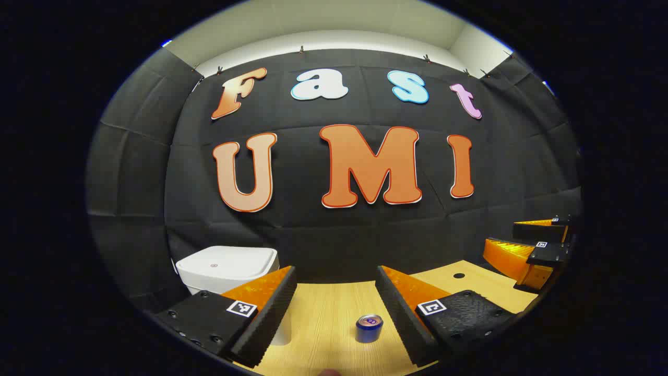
Operator: Is it the case that the wooden table at pixel <323, 313> is closer to the camera than pixel <457, 266>?
Robot: yes
Operator: How far off is the wooden table at pixel <323, 313> from pixel <380, 235>?
Robot: 40.8 cm
Operator: Length of the straight line joining pixel <322, 297> and pixel <229, 154>?
Robot: 78.7 cm
Operator: Can you tell how far pixel <380, 235> is from the camera?
Robot: 61.0 cm
Operator: Estimate the distance between the camera and pixel <229, 154>.
Robot: 59.6 cm
Operator: What is the depth value of pixel <364, 114>?
Robot: 57.3 cm
Operator: Say the depth of pixel <322, 297>.
Robot: 56.5 cm
Operator: Depth of pixel <427, 91> from the viewer?
Robot: 56.5 cm
